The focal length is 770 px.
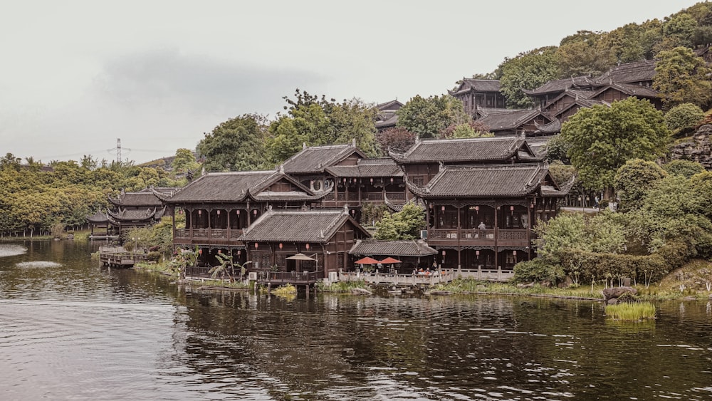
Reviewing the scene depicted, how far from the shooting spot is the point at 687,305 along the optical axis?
4381 centimetres

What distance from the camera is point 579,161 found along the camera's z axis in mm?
63625

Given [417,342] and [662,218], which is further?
[662,218]

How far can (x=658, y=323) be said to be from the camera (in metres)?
39.2

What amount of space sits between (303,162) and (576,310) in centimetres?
3695

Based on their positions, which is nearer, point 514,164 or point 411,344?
point 411,344

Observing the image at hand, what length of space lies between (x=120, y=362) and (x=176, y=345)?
12.8 ft

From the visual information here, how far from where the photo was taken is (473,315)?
1681 inches

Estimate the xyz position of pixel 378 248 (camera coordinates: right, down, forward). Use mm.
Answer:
(1592, 3387, 54750)

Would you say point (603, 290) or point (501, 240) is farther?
point (501, 240)

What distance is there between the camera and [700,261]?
48.3 meters

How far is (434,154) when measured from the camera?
214 ft

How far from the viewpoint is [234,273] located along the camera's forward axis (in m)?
58.0

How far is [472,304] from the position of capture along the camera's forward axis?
4666 cm

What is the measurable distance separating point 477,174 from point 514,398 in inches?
1216

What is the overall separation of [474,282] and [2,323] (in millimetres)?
29392

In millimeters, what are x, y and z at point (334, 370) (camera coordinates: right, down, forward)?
(-855, 6930, 31406)

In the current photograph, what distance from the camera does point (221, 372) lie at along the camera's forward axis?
3134cm

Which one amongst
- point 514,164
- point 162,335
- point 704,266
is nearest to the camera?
point 162,335

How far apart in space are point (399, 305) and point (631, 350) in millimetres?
16050

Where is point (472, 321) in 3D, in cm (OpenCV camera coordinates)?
(620, 644, 4106)

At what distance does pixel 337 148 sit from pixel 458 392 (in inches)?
1913

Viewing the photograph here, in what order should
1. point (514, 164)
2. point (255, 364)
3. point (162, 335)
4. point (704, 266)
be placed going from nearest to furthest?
point (255, 364)
point (162, 335)
point (704, 266)
point (514, 164)
